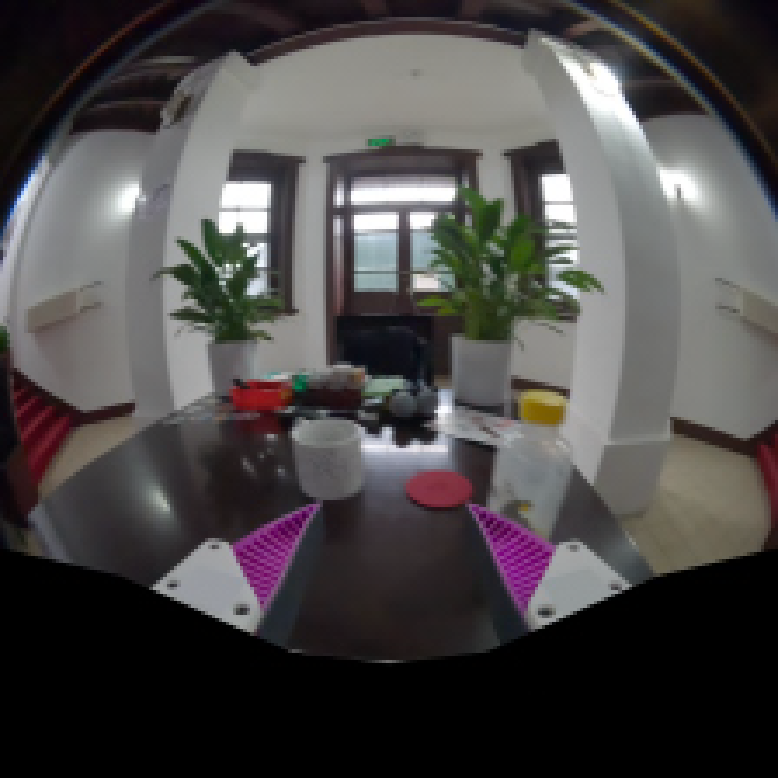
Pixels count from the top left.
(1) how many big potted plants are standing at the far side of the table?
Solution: two of them
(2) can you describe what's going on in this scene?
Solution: a gripper with magenta ribbed fingers is held over a shiny dark table that has a white cup, a red disc and a clear container with a yellow lid on it. further back there's a clutter of small items and leafy plants in white pots. behind that are white walls, pillars and a dark-framed glass door with windows on either side.
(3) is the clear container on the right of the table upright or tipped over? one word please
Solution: upright
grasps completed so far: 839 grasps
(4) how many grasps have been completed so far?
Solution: 839 grasps have been completed so far.
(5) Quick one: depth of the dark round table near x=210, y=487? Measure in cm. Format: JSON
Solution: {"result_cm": 36.2}
